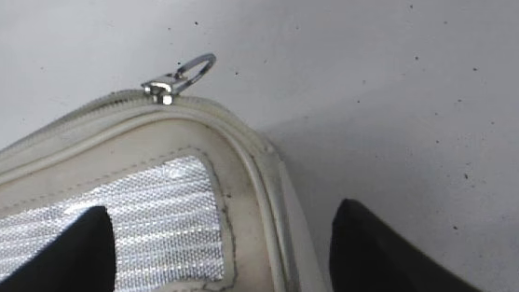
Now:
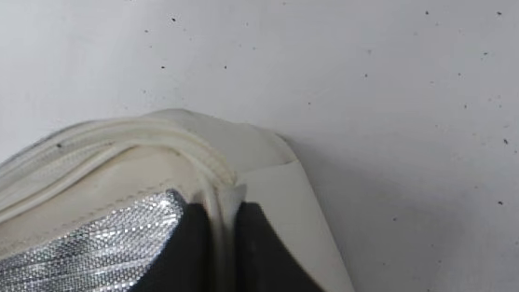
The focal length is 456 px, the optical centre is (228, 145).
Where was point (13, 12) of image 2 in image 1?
out of view
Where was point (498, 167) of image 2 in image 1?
[457, 196]
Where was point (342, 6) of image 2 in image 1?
[347, 40]
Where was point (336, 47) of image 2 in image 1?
[337, 73]
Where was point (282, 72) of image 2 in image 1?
[286, 86]
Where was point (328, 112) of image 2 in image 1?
[321, 128]
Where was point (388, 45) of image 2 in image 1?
[380, 79]
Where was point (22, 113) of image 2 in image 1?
[33, 83]
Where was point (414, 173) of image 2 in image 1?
[386, 191]
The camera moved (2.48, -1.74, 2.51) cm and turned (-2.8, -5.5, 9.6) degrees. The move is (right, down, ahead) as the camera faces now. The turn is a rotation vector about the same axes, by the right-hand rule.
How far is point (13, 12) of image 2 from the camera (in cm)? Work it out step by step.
In image 1: out of view, so can't triangulate
Depth ~ 30.4 cm
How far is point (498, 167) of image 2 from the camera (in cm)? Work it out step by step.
In image 1: (457, 196)
Lens distortion: small
Without the rotation = (457, 196) rotated by (2.8, 5.5, -9.6) degrees = (518, 131)
Disparity in y = 131 - 167 = -36 px
Pixels from centre = 131 - 145 = -14 px
Depth = (focal length * move down - pixels from centre * move ahead) / disparity = (456 * (-1.74) - (-14) * 2.51) / (-36) = (-793.44 - (-35.14)) / (-36) = -758.3 / (-36) = 21.1 cm
